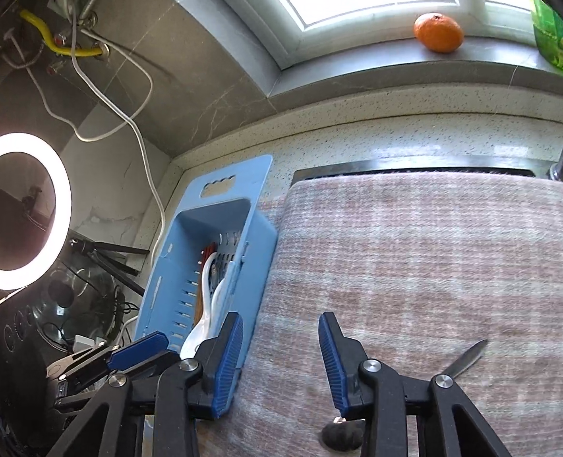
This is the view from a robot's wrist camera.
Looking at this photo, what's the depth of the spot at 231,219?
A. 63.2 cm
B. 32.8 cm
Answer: B
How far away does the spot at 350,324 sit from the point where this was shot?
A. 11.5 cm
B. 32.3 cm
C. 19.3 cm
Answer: C
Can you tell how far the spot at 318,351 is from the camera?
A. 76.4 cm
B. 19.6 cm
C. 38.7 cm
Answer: B
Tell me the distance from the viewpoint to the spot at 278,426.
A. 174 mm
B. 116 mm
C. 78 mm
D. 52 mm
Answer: A
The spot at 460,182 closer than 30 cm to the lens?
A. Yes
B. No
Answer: A
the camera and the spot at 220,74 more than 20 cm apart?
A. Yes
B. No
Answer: A
